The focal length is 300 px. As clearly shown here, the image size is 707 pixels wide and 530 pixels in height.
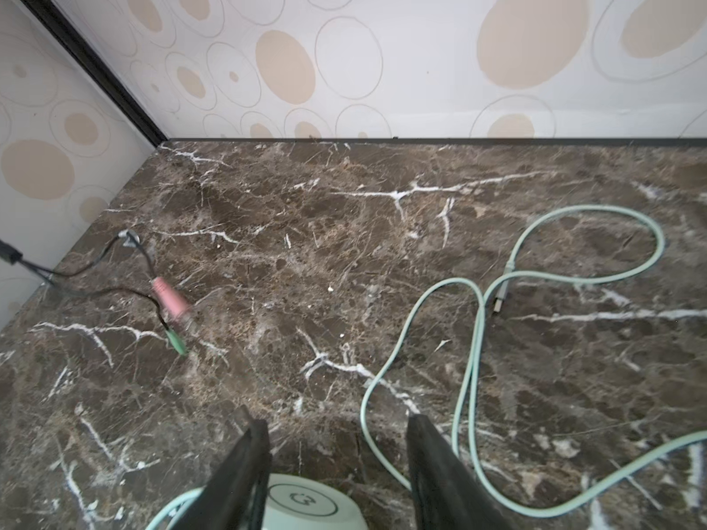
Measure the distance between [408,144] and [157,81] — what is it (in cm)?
52.8

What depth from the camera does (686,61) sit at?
30.7 cm

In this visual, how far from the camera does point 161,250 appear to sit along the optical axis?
1.557ft

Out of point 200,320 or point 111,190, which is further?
point 111,190

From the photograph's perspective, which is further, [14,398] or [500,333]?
[14,398]

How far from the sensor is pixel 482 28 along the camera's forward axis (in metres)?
0.341

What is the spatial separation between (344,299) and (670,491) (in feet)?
0.906

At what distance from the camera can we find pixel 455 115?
43.0cm

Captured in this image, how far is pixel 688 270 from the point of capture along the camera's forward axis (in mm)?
268

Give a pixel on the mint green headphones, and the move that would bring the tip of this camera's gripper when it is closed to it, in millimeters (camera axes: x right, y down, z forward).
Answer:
(307, 499), offset (-27, 104, 114)

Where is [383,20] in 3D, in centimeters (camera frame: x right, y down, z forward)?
(3.6, -28.5, 36.7)

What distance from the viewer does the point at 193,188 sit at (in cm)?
54.2

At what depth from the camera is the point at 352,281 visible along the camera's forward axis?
13.79 inches

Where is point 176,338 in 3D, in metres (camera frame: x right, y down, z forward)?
(-0.226, 0.088, 0.369)

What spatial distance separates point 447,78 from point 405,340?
32.5 cm

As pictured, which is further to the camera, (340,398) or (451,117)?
(451,117)

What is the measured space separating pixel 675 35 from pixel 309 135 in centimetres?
46.8

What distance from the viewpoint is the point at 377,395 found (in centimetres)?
28.2
